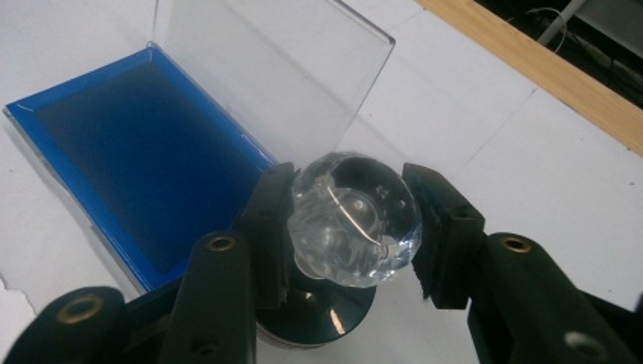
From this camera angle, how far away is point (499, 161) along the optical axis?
22.4cm

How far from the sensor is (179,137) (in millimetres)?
176

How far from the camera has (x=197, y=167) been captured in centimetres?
16.9

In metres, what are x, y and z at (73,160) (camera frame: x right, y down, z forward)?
(-0.121, -0.011, 0.160)

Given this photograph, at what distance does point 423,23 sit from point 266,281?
0.289 metres

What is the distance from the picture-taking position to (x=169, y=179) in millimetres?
163

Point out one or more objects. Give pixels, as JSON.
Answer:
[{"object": "clear-knobbed stamp", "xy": [354, 220]}]

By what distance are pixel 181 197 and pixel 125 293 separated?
1.91 inches

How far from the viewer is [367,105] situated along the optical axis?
23.0 cm

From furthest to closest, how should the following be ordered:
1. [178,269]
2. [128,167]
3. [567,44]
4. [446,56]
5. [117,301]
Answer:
[567,44] → [446,56] → [128,167] → [178,269] → [117,301]

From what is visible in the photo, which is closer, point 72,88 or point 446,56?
point 72,88

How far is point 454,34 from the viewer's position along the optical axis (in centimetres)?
29.0

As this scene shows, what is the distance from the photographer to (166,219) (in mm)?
153

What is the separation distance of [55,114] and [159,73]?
57 mm

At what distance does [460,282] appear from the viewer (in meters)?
0.079

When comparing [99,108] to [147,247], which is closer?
[147,247]

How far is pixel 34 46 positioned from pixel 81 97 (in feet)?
0.238

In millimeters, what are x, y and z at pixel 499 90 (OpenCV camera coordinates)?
(143, -73, 261)
